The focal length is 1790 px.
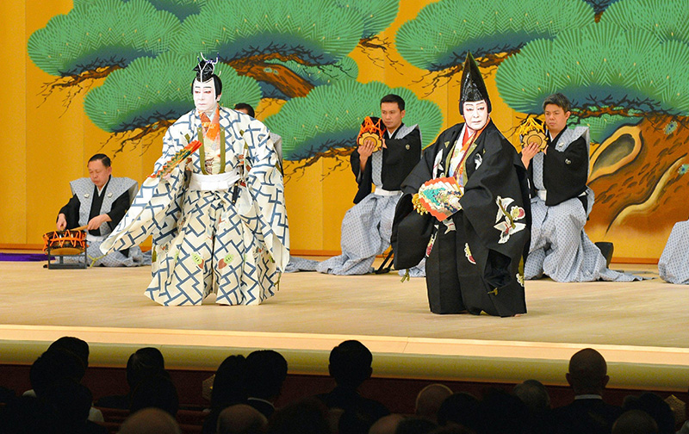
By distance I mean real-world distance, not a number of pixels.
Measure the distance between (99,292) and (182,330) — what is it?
487 centimetres

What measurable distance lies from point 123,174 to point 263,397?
18.2 m

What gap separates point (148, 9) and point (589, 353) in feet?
60.5

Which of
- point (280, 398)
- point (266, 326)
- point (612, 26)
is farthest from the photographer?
point (612, 26)

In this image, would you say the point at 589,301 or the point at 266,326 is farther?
the point at 589,301

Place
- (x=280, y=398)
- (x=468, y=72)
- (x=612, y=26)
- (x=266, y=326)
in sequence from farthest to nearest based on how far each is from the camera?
1. (x=612, y=26)
2. (x=468, y=72)
3. (x=266, y=326)
4. (x=280, y=398)

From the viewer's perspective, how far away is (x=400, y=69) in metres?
21.9

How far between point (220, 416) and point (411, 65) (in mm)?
17742

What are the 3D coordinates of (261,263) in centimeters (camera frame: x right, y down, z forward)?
(-56, 32, 1219)

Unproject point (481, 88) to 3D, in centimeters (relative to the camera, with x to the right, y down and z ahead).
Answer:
(84, -79, 1104)

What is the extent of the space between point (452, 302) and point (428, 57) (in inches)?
430

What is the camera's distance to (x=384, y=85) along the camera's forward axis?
21906 millimetres

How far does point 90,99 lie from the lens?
78.1ft

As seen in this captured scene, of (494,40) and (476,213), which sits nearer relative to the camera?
(476,213)

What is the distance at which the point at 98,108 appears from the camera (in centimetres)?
2375

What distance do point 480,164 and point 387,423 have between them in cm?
673

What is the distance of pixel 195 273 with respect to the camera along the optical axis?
38.4 feet

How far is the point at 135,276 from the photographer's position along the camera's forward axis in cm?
1620

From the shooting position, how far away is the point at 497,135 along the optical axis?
431 inches

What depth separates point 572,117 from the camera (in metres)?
20.6

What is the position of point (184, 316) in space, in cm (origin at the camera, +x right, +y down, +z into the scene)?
(-92, 57, 1031)

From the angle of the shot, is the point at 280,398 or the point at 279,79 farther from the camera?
the point at 279,79

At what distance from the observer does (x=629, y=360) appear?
6937 mm
